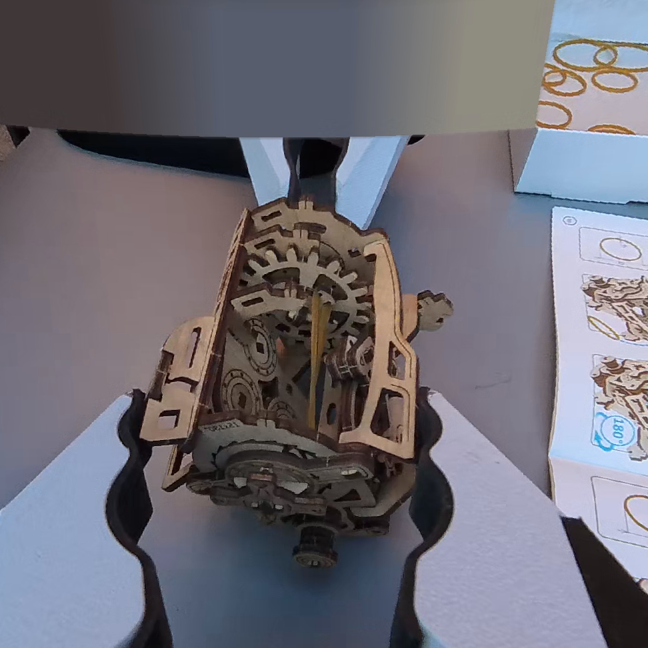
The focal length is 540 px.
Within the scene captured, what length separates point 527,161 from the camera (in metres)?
0.298

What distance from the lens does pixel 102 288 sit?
0.821ft

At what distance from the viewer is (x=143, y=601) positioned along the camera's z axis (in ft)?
0.219

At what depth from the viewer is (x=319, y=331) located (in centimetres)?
15.6

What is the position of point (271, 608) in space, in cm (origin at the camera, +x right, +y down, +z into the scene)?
(-1.7, 9.0, 15.2)

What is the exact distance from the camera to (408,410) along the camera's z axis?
0.421 feet

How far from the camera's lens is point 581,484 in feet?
0.605

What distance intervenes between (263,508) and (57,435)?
101 mm

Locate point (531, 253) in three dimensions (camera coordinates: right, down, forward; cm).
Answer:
(9.8, -2.8, 27.8)

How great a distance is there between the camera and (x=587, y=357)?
0.221m

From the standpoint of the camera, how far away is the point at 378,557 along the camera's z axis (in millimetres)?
166

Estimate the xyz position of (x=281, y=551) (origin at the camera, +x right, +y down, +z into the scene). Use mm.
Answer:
(-15, 77, 166)

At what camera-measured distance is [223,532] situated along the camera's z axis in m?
0.169
